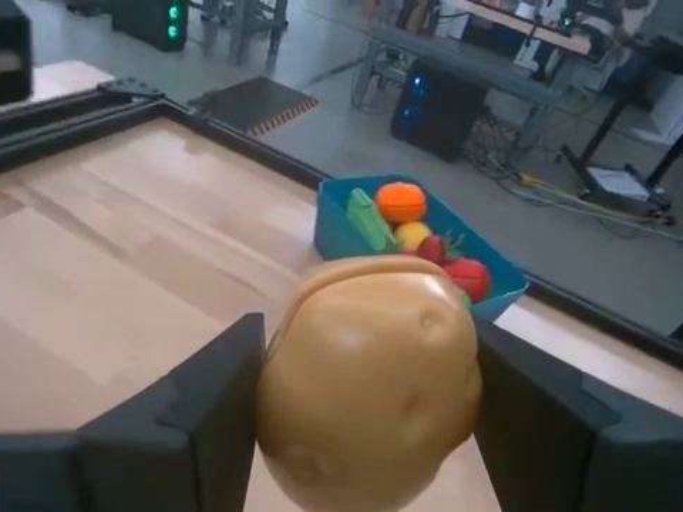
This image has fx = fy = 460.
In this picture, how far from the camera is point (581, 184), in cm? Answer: 306.4
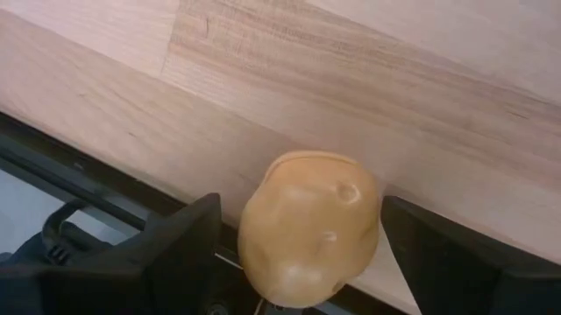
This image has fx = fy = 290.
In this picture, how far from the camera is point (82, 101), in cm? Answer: 12.8
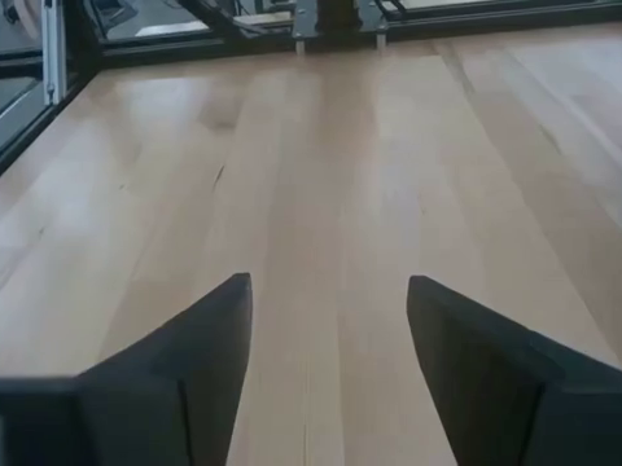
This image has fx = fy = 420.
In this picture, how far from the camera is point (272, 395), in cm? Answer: 22.0
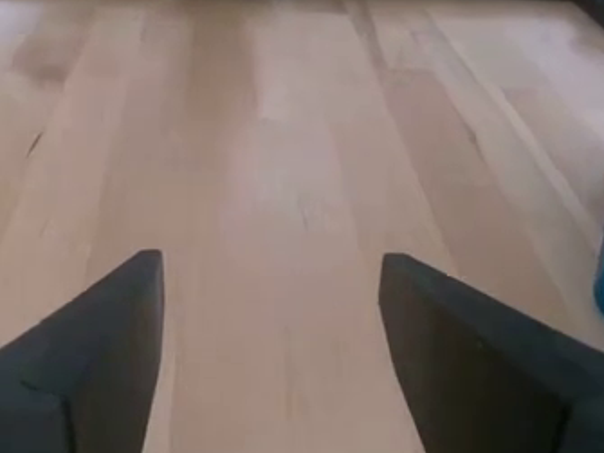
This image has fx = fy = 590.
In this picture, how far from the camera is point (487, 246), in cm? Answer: 33.6
